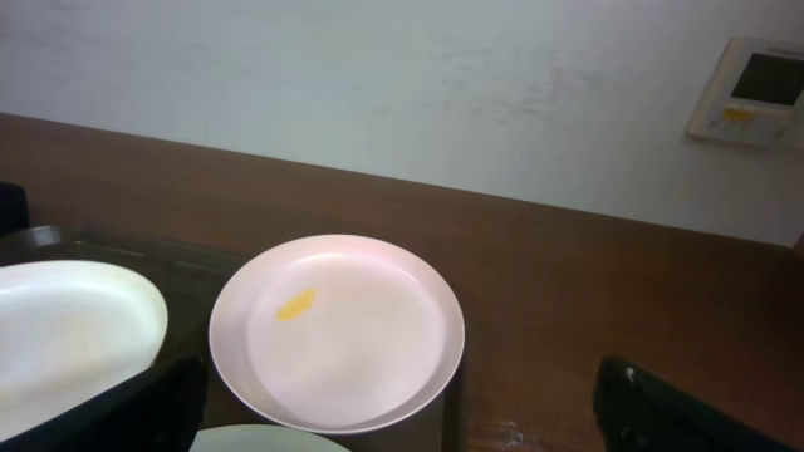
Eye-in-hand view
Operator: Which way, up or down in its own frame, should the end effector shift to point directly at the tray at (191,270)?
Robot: Down
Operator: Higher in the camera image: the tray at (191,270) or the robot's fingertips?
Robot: The tray at (191,270)
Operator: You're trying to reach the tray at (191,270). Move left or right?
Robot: Left
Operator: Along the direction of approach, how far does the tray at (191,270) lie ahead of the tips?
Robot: 0.247 m
